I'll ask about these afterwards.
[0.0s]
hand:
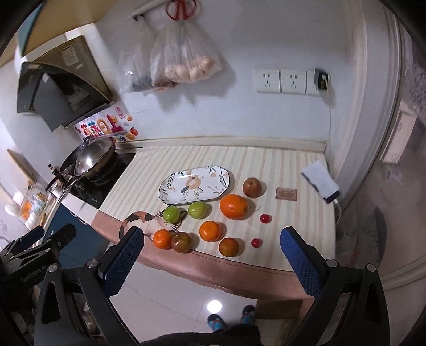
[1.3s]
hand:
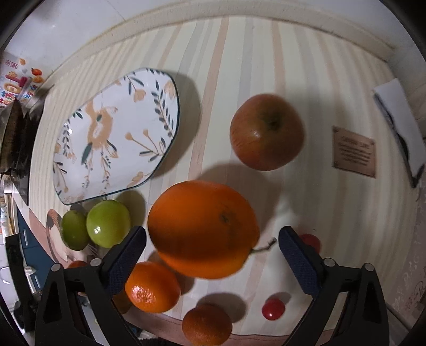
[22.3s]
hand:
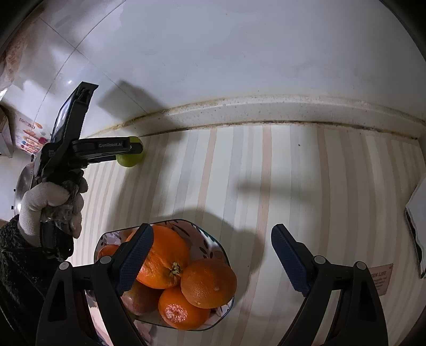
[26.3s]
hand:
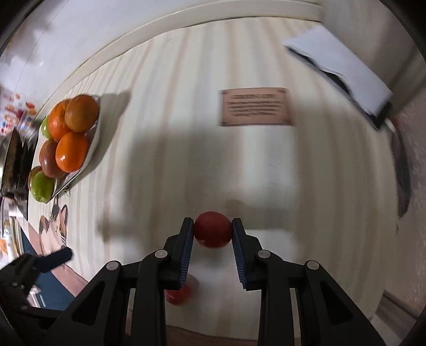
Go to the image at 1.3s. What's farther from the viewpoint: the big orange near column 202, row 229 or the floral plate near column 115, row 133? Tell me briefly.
That's the floral plate.
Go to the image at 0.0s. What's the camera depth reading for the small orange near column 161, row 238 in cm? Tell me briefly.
I'd estimate 46.2 cm.
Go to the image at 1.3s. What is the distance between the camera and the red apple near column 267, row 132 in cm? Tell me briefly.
I'd say 9.9 cm.
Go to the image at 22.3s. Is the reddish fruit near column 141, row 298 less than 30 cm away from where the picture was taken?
Yes
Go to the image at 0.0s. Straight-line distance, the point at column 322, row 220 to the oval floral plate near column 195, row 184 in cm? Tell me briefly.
Approximately 46.8 cm.
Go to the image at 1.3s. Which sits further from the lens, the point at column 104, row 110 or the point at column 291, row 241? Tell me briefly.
The point at column 104, row 110 is the farther one.
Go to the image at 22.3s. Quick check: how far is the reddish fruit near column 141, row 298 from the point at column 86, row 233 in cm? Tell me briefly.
Roughly 28.1 cm.
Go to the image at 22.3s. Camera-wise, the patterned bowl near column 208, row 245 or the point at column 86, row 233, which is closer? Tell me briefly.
The patterned bowl near column 208, row 245 is closest.
